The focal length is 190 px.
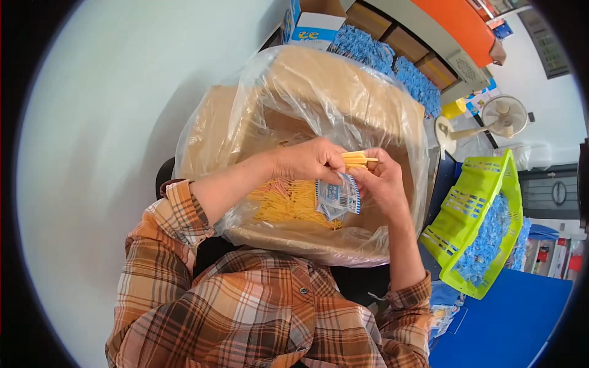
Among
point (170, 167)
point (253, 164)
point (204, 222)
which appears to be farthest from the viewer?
point (170, 167)

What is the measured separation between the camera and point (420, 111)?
1.270 feet

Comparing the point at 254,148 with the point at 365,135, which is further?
the point at 365,135

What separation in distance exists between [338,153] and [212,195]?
0.639 ft

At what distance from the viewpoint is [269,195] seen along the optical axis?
53.1 cm

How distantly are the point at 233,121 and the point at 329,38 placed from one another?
0.836 meters

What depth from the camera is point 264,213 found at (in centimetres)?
51.0

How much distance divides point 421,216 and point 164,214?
0.470 m

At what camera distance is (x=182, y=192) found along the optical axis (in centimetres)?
20.9

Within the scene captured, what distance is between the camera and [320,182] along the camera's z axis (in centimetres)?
34.8

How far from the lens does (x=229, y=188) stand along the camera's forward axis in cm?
24.6

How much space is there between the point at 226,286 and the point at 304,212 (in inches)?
14.36

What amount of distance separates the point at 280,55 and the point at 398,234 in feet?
1.291

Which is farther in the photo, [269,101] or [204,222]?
[269,101]

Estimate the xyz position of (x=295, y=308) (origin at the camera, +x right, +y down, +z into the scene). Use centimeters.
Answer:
(-1.4, 15.9, 20.7)

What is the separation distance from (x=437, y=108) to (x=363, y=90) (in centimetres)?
114.9

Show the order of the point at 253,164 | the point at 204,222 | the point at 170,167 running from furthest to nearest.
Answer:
the point at 170,167 → the point at 253,164 → the point at 204,222

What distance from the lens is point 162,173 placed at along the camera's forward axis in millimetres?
308

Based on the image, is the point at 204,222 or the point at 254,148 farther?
the point at 254,148

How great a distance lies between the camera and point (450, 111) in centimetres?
121.3

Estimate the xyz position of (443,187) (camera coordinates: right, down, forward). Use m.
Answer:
(0.417, 0.004, 0.464)

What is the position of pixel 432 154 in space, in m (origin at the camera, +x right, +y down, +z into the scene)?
(0.381, -0.096, 0.474)

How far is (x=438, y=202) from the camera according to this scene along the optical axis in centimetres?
45.7
